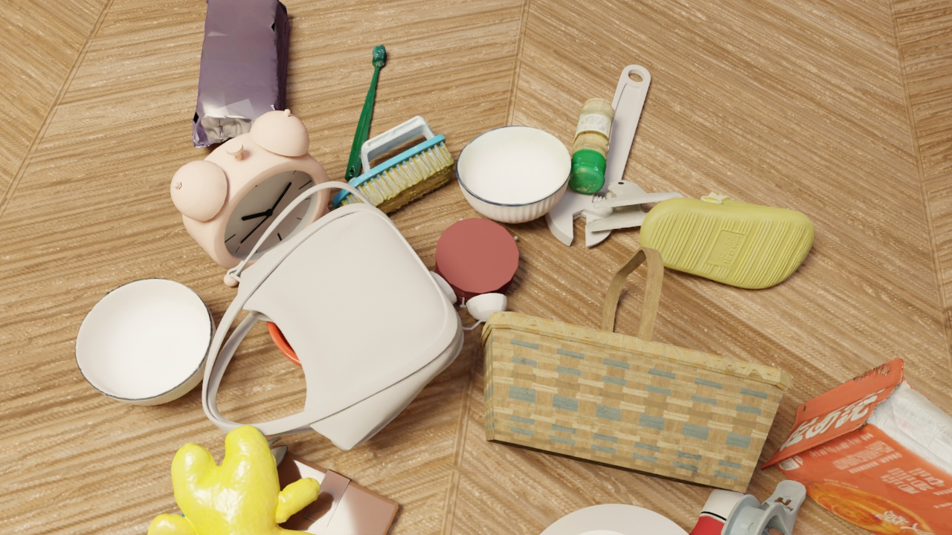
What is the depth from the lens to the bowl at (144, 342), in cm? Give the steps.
Edges: (75, 339), (211, 338)
True size across the line of sight ≈ 12.3 cm
Size in the image = sqrt((211 - 75)^2 + (339 - 338)^2) = 136 px
Focal length ≈ 680 px
Depth = focal length * true size / size in the image = 680 * 12.3 / 136 = 61.5 cm
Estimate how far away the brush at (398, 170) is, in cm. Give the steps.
Edges: (332, 202), (445, 142)
True size across the line of sight ≈ 13.5 cm
Size in the image = sqrt((445 - 332)^2 + (202 - 142)^2) = 128 px
Depth = focal length * true size / size in the image = 680 * 13.5 / 128 = 71.7 cm
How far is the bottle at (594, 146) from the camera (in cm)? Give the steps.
Edges: (597, 97), (583, 194)
True size across the line of sight ≈ 10.7 cm
Size in the image = sqrt((597 - 583)^2 + (194 - 97)^2) = 98 px
Depth = focal length * true size / size in the image = 680 * 10.7 / 98 = 74.2 cm
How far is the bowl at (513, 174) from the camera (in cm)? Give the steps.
Edges: (456, 173), (570, 173)
True size across the line of sight ≈ 12.0 cm
Size in the image = 570 - 456 = 114 px
Depth = focal length * true size / size in the image = 680 * 12.0 / 114 = 71.6 cm
